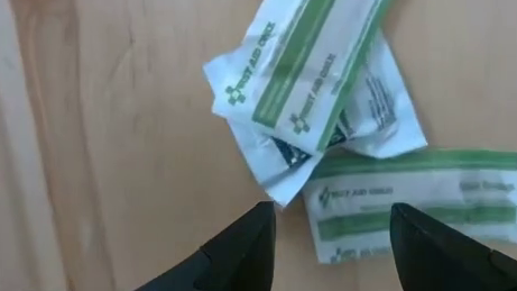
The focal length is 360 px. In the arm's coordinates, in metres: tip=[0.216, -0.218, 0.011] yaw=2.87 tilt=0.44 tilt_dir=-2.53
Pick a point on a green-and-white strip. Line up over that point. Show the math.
Green-and-white strip: pixel (433, 160)
Going straight down, the gripper lands at: (328, 218)
Error right in the picture ≈ 0.039 m
Error up in the picture ≈ 0.018 m
Picture right, in the arm's axes = (cos(yaw), sin(yaw)) = (cos(2.87), sin(2.87)) = (-0.963, 0.268)
Picture up, in the arm's axes = (-sin(yaw), cos(yaw)) = (-0.268, -0.963)
Move = error right × picture right + error up × picture up = 0.039 × (-0.963, 0.268) + 0.018 × (-0.268, -0.963) = (-0.042, -0.007) m
Goal = tip + move = (0.216, -0.218) + (-0.042, -0.007) = (0.174, -0.225) m
Length of the move = √((-0.042)² + (-0.007)²) = 0.043 m
Lined up already (within 0.02 m)? 0.043 ≥ 0.02, so no
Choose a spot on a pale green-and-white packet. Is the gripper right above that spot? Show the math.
Pale green-and-white packet: pixel (463, 184)
Going straight down, the gripper lands at: (328, 218)
Error right in the picture ≈ 0.051 m
Error up in the picture ≈ 0.009 m
Picture right, in the arm's axes = (cos(yaw), sin(yaw)) = (cos(2.87), sin(2.87)) = (-0.963, 0.268)
Picture up, in the arm's axes = (-sin(yaw), cos(yaw)) = (-0.268, -0.963)
Move = error right × picture right + error up × picture up = 0.051 × (-0.963, 0.268) + 0.009 × (-0.268, -0.963) = (-0.052, 0.005) m
Goal = tip + move = (0.216, -0.218) + (-0.052, 0.005) = (0.164, -0.213) m
Length of the move = √((-0.052)² + 0.005²) = 0.052 m
Lined up (within 0.02 m)? 0.052 ≥ 0.02, so no
